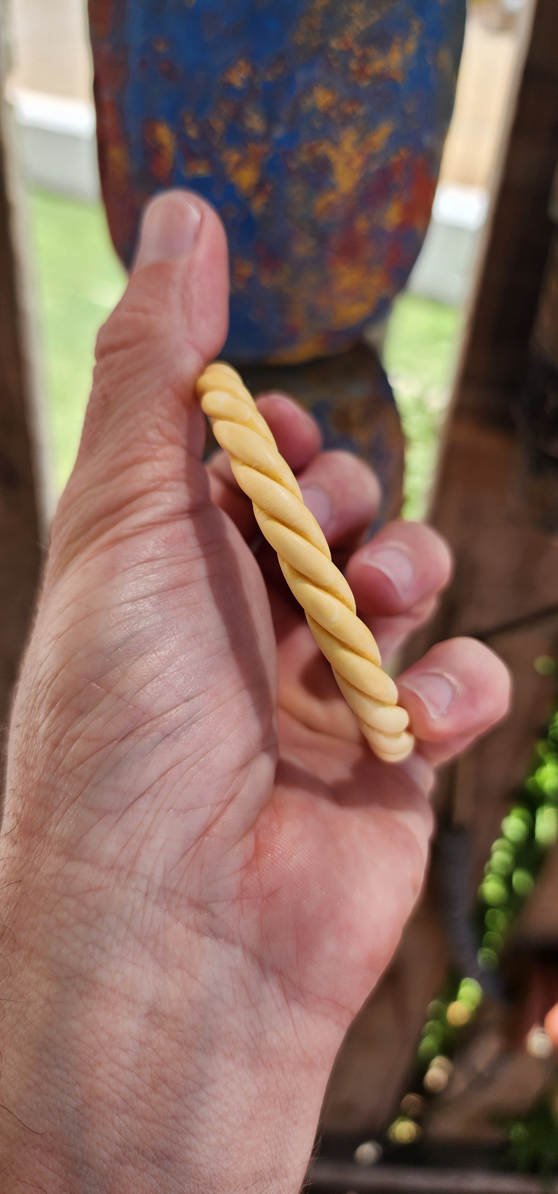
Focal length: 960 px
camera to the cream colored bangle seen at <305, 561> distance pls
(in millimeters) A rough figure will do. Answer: Along the camera's viewing axis, the cream colored bangle seen at <305, 561> is 165mm out.
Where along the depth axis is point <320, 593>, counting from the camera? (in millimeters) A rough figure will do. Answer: In this image, the depth of point <320, 593> is roughly 165mm.
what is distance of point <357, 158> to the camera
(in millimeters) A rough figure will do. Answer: The z-distance from the camera to point <357, 158> is 188mm.
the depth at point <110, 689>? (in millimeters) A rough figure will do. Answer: The image puts point <110, 689> at a depth of 193mm.
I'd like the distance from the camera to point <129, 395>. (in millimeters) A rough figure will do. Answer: Point <129, 395> is at a depth of 198mm.
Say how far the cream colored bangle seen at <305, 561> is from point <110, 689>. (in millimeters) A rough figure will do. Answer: Measured in 3D, the distance from the cream colored bangle seen at <305, 561> to point <110, 689> is 54mm.
